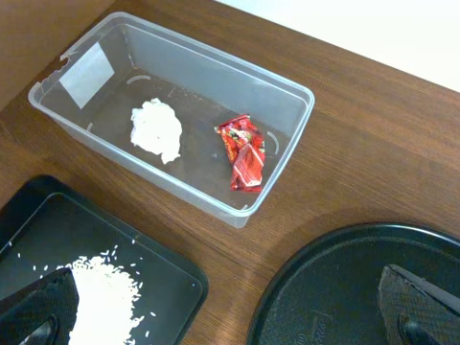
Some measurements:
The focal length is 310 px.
Q: Scanning the image like a line of Arabic text, which would you come to first, the rice or the red wrapper?
A: The red wrapper
Q: If the left and right halves of the photo were swapped, would the rice end up in the left half?
A: No
